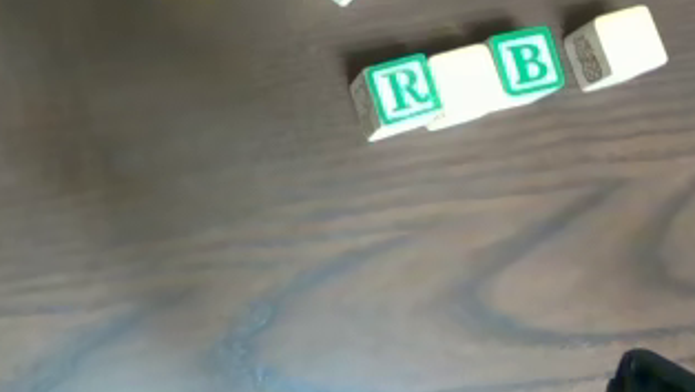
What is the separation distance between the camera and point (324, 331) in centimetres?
33.4

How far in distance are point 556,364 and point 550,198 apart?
0.078 meters

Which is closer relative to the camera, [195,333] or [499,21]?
[195,333]

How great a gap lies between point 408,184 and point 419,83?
0.052 meters

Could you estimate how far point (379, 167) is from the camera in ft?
1.144

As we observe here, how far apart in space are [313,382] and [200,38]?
6.60 inches

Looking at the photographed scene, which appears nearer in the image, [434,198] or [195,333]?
[195,333]

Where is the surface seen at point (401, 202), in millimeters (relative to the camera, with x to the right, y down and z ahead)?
(24, 3, 349)

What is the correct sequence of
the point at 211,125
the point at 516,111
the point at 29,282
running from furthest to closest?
the point at 516,111, the point at 211,125, the point at 29,282

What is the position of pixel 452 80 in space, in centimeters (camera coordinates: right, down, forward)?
(4.6, -5.2, 33.0)

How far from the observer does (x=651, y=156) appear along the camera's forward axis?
382 millimetres

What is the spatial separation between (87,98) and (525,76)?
202 millimetres

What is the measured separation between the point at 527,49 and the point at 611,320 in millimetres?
136

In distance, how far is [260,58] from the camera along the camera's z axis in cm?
34.2

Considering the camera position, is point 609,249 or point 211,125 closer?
point 211,125

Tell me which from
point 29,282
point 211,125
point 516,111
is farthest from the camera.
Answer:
point 516,111

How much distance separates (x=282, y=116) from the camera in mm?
341

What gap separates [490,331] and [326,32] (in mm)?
162

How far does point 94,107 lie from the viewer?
12.66 inches

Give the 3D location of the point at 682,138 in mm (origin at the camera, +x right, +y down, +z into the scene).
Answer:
(168, -30, 386)

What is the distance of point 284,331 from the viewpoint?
330 millimetres

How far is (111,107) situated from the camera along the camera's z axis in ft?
1.061

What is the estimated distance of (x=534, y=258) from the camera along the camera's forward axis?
0.361 m
